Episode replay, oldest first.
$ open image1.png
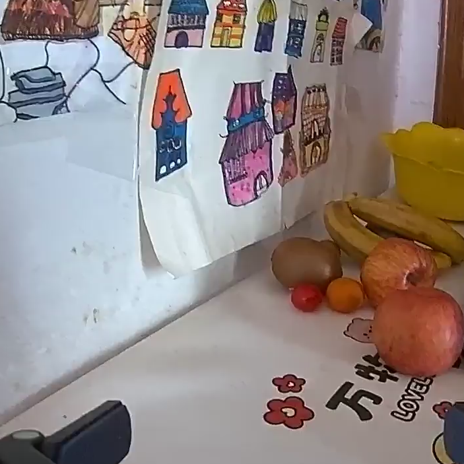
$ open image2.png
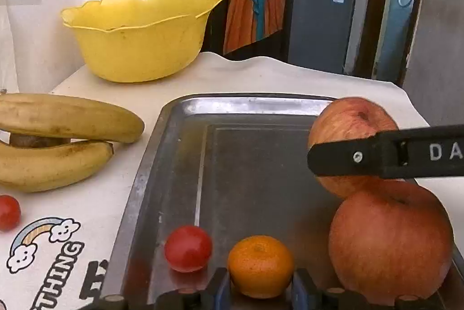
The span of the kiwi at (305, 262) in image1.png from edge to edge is 4.3 cm.
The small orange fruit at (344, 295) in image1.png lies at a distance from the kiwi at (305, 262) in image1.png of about 4.7 cm.
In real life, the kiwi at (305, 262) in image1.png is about 6.4 cm long.
